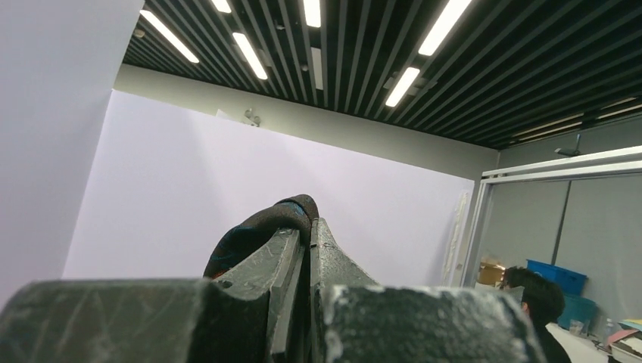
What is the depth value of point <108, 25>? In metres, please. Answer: 0.83
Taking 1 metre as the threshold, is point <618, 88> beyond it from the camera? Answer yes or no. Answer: yes
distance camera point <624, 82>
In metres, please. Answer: 2.27
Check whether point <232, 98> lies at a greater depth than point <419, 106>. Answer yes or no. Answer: yes
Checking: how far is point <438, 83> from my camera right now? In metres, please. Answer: 2.81
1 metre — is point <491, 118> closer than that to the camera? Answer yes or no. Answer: no
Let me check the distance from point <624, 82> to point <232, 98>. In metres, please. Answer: 3.77
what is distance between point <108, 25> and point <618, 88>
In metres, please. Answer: 3.13
